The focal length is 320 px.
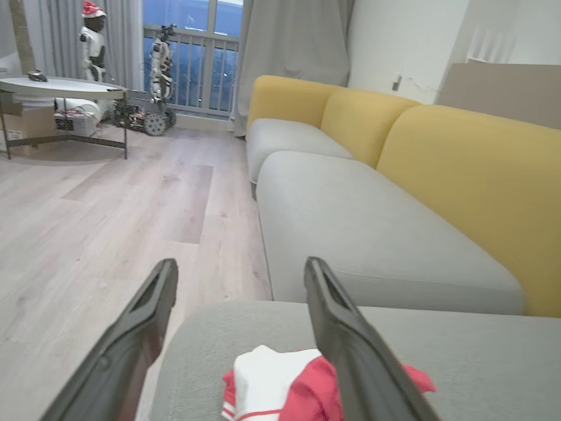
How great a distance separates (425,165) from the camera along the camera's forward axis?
1.370 metres

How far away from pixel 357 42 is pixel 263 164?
2.179m

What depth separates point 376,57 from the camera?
2.709 m

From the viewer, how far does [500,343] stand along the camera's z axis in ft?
1.829

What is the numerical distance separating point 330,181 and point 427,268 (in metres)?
0.539

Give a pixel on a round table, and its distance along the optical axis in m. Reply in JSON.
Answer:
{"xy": [59, 88], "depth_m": 1.794}

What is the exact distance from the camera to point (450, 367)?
0.474 metres

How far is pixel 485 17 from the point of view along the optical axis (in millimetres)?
1764

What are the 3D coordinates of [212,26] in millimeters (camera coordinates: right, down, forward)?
(-740, -1984, 3456)

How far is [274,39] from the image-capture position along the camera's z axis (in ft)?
10.713

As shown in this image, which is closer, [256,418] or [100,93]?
[256,418]

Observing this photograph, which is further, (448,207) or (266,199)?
(266,199)

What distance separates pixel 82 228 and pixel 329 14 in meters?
3.077

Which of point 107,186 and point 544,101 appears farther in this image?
point 107,186

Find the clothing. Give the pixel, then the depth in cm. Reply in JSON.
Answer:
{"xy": [291, 404], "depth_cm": 27.1}

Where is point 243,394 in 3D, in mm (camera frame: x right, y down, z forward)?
(-36, 179, 307)

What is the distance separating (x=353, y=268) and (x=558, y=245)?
49.2 centimetres

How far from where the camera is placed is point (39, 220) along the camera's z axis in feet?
4.161

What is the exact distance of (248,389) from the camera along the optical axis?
1.015ft
